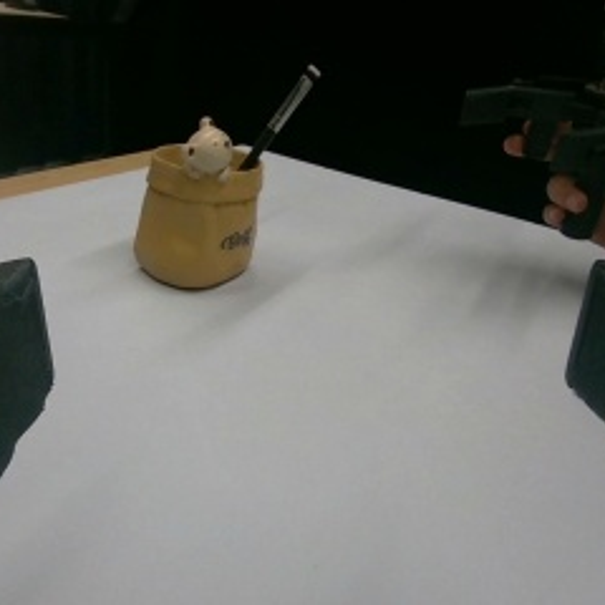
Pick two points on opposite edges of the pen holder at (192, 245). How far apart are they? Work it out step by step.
Actual size ≈ 7.4 cm
Edges: (143, 212), (255, 225)
Size in the image = √((255 - 143)² + (225 - 212)²) = 113 px
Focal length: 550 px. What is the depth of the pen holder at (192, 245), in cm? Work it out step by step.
Depth = focal length · actual size / size in the image = 550 · 7.4 / 113 = 36.0 cm
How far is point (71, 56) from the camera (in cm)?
228.8
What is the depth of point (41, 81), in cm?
220.6
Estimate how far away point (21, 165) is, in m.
2.243
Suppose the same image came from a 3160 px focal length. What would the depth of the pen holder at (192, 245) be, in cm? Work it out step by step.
Depth = focal length · actual size / size in the image = 3160 · 7.4 / 113 = 206.9 cm
